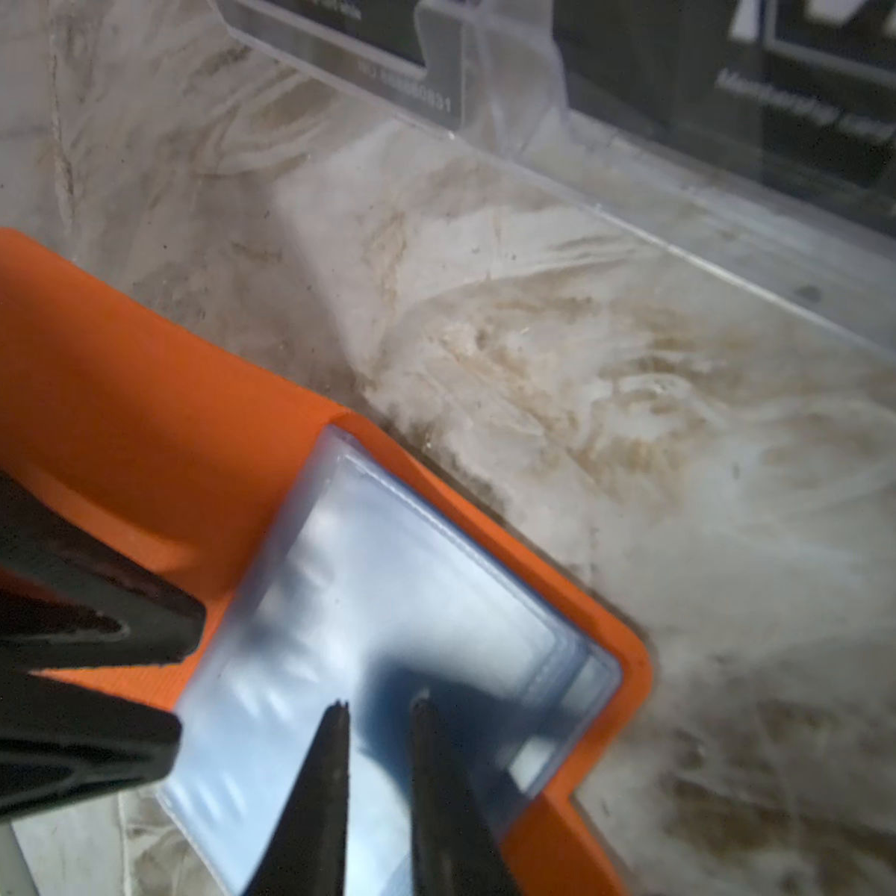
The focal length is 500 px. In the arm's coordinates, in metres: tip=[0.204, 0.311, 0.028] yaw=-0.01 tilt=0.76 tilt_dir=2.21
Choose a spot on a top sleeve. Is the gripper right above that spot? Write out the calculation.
Top sleeve: at (373, 590)
Spot straight below the gripper: (392, 719)
Gap right in the picture ~ -0.003 m
Gap up in the picture ~ 0.023 m
Picture right, in the arm's axes = (cos(yaw), sin(yaw)) = (cos(-0.01), sin(-0.01)) = (1.000, -0.010)
Picture up, in the arm's axes = (-sin(yaw), cos(yaw)) = (0.010, 1.000)
Move = gap right * picture right + gap up * picture up = -0.003 * (1.000, -0.010) + 0.023 * (0.010, 1.000) = (-0.003, 0.023) m
New position = tip + move = (0.204, 0.311) + (-0.003, 0.023) = (0.201, 0.334) m
Distance to move = sqrt((-0.003)**2 + 0.023**2) = 0.023 m
Lined up (within 0.02 m)? 0.023 >= 0.02, so no
